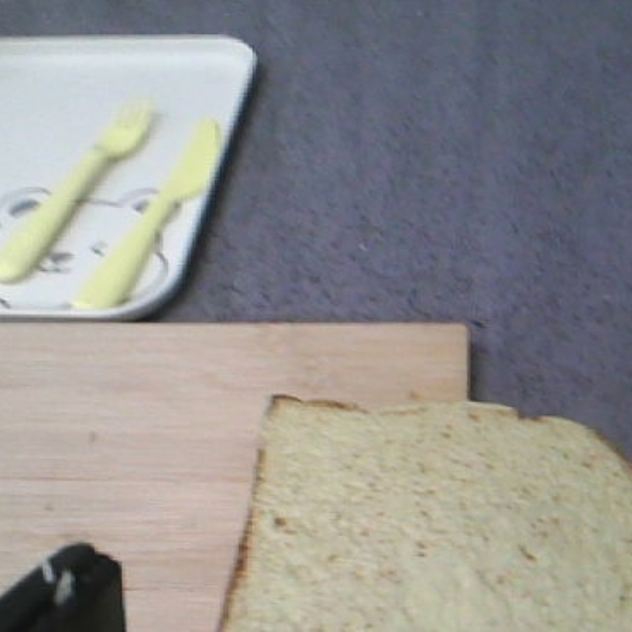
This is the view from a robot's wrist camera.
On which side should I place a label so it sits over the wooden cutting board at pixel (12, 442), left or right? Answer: Left.
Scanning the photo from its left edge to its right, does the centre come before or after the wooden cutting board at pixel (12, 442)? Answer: After.
